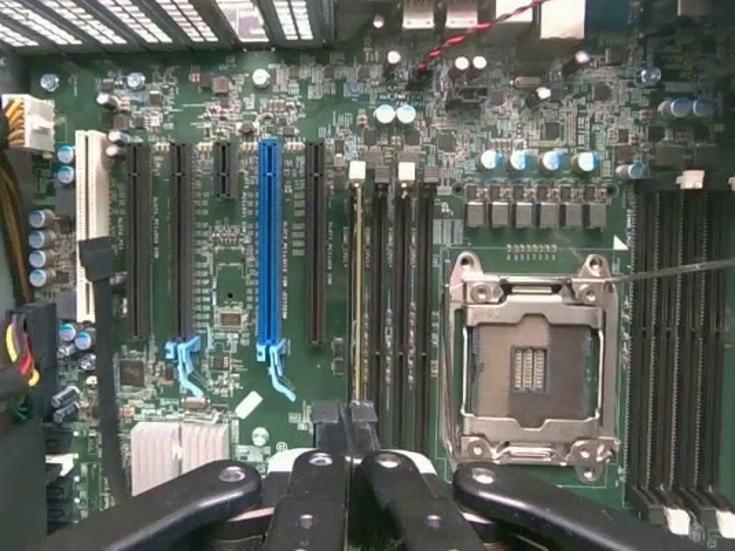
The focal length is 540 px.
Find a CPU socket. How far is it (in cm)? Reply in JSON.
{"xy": [536, 364], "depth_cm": 23.9}
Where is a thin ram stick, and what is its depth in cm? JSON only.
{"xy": [357, 291], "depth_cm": 24.2}
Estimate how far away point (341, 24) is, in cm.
24.1
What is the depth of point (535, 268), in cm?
23.9
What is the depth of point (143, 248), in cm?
24.9
